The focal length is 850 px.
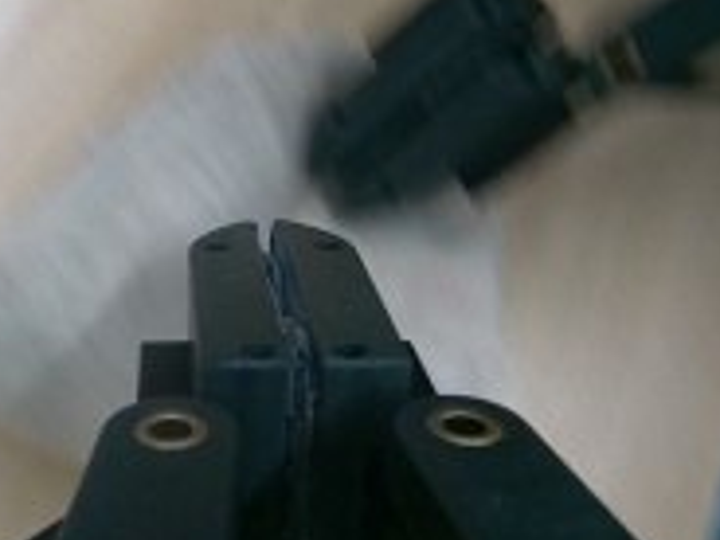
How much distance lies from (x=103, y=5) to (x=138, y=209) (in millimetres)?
54

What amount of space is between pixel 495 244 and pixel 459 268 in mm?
16

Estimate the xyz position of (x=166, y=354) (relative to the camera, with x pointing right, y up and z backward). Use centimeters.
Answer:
(-2.2, -0.9, -9.2)

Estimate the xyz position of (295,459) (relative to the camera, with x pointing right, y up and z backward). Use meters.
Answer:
(-0.007, -0.019, -0.084)

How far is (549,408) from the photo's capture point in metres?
0.166

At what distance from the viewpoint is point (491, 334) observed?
16.1 centimetres

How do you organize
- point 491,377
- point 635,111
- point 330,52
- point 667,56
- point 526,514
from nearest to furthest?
point 526,514 → point 667,56 → point 330,52 → point 491,377 → point 635,111

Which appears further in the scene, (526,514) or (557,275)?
(557,275)

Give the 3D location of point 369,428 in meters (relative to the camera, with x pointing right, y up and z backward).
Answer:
(0.001, -0.015, -0.083)

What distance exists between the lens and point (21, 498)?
12.7cm

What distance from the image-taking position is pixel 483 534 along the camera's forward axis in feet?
0.209

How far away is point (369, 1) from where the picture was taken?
0.590 feet

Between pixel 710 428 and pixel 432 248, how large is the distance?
0.069m

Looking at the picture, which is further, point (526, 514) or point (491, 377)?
point (491, 377)

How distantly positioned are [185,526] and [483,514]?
0.022 metres

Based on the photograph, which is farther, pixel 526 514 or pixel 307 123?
pixel 307 123

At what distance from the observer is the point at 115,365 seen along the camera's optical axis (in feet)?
0.410

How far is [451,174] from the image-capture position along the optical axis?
0.431 ft

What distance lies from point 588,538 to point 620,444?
0.361 feet

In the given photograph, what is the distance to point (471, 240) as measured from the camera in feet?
0.518

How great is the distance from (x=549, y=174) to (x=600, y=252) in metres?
0.019

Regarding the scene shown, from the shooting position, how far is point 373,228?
0.472 feet

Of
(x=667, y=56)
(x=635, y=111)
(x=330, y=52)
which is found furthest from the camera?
(x=635, y=111)
